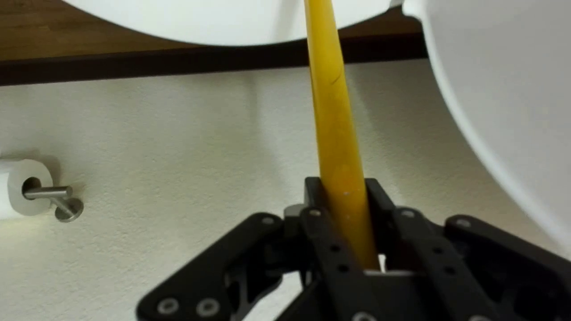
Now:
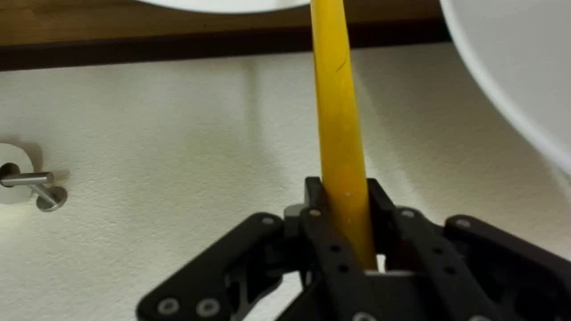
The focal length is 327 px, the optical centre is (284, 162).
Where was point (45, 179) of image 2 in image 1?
[65, 193]
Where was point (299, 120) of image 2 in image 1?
[301, 135]
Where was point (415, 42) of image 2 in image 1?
[415, 57]
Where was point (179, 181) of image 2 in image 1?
[187, 194]
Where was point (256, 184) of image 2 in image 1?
[259, 198]
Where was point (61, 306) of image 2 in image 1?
[78, 311]
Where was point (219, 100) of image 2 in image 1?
[225, 115]
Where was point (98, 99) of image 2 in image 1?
[111, 113]
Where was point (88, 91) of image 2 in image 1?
[102, 105]
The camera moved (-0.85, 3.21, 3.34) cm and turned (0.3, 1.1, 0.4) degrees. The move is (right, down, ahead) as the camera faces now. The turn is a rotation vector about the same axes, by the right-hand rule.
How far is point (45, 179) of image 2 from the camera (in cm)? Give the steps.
Same point in image 1: (65, 193)
Lens distortion: small
Corrected for the turn = (65, 193) rotated by (-0.3, -1.1, -0.4) degrees = (56, 197)
Parallax in y = 197 - 179 = 18 px
Pixels from centre = 197 - 162 = 35 px
Depth = (focal length * move down - pixels from centre * move ahead) / parallax = (327 * 3.21 - 35 * 3.34) / 18 = (1049.67 - 116.9) / 18 = 932.77 / 18 = 51.8 cm
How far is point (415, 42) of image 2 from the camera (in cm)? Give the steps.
Same point in image 1: (415, 57)
Lens distortion: small
Corrected for the turn = (415, 57) rotated by (-0.3, -1.1, -0.4) degrees = (407, 59)
Parallax in y = 59 - 42 = 17 px
Pixels from centre = 59 - 162 = -103 px
Depth = (focal length * move down - pixels from centre * move ahead) / parallax = (327 * 3.21 - (-103) * 3.34) / 17 = (1049.67 - (-344.02)) / 17 = 1393.69 / 17 = 82.0 cm
